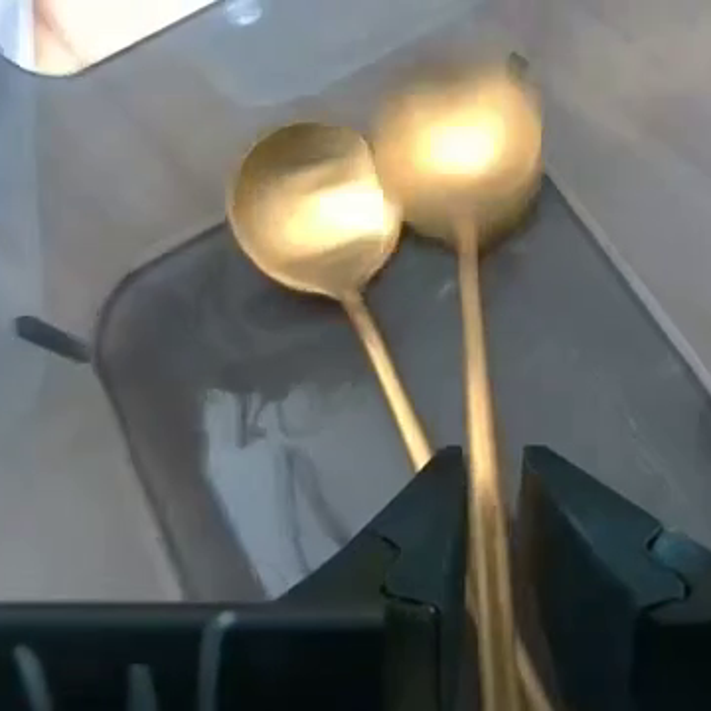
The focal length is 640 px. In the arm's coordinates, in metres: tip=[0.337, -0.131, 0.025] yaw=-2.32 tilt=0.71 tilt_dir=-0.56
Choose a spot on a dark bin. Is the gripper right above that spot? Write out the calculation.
Dark bin: pixel (682, 376)
Where the gripper would land: (511, 483)
Gap right in the image ≈ 0.038 m
Gap up in the image ≈ 0.026 m
Image right, in the arm's axes = (cos(yaw), sin(yaw)) = (cos(-2.32), sin(-2.32)) = (-0.681, -0.732)
Image up, in the arm's axes = (-sin(yaw), cos(yaw)) = (0.732, -0.681)
Move = gap right × image right + gap up × image up = 0.038 × (-0.681, -0.732) + 0.026 × (0.732, -0.681) = (-0.007, -0.046) m
Target = tip + move = (0.337, -0.131) + (-0.007, -0.046) = (0.330, -0.177) m
Distance to move = √((-0.007)² + (-0.046)²) = 0.047 m
Lined up (within 0.02 m)? 0.047 ≥ 0.02, so no
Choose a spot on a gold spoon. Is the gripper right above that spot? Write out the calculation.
Gold spoon: pixel (461, 147)
Where the gripper would land: (511, 483)
Gap right in the image ≈ -0.008 m
Gap up in the image ≈ 0.076 m
Image right, in the arm's axes = (cos(yaw), sin(yaw)) = (cos(-2.32), sin(-2.32)) = (-0.681, -0.732)
Image up, in the arm's axes = (-sin(yaw), cos(yaw)) = (0.732, -0.681)
Move = gap right × image right + gap up × image up = -0.008 × (-0.681, -0.732) + 0.076 × (0.732, -0.681) = (0.061, -0.046) m
Target = tip + move = (0.337, -0.131) + (0.061, -0.046) = (0.398, -0.177) m
Distance to move = √(0.061² + (-0.046)²) = 0.076 m
Lined up (within 0.02 m)? 0.076 ≥ 0.02, so no
